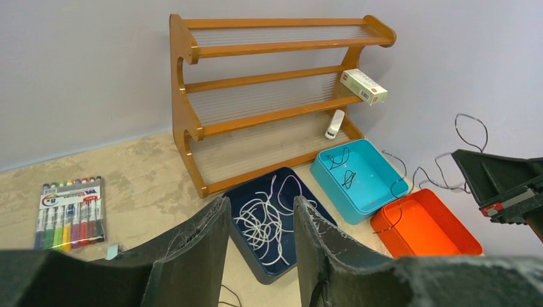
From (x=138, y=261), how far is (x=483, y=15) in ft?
2.544

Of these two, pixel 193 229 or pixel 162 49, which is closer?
pixel 193 229

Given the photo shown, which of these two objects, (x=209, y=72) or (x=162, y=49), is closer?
(x=162, y=49)

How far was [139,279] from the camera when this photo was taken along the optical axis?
0.048 meters

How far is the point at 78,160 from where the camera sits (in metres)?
0.571

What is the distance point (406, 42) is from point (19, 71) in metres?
0.821

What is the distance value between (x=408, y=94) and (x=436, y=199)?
0.957ft

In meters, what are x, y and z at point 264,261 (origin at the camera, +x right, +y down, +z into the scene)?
(-0.022, 0.202, 0.528)

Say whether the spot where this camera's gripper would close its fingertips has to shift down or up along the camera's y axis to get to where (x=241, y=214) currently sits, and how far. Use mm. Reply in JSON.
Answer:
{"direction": "down", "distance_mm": 98}

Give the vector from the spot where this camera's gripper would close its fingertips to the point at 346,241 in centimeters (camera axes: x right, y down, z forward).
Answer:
(3.0, 0.2, -6.3)

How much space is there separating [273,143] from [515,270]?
71.3cm

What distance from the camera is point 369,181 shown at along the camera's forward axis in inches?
29.11

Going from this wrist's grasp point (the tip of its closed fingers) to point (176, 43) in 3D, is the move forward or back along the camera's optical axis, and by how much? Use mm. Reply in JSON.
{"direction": "forward", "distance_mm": 310}

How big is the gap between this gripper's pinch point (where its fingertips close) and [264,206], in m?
0.461

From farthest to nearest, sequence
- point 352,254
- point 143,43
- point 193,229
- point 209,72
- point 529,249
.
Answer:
1. point 529,249
2. point 209,72
3. point 143,43
4. point 193,229
5. point 352,254

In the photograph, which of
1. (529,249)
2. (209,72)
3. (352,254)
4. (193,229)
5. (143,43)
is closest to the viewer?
(352,254)

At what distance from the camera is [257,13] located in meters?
0.582

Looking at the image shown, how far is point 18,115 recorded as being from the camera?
47.0cm

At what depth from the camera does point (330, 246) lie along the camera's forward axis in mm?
80

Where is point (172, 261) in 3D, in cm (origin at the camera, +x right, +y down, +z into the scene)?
(-2.4, 2.5, 6.5)

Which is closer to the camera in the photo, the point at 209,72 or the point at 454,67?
the point at 209,72

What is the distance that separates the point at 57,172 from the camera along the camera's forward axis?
54.4 cm

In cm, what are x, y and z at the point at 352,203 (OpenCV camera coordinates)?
(17.1, 10.5, 61.2)

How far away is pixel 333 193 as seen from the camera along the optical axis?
0.654 meters

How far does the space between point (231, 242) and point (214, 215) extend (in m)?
0.458

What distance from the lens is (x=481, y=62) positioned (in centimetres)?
60.9

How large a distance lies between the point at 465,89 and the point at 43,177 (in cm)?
93.5
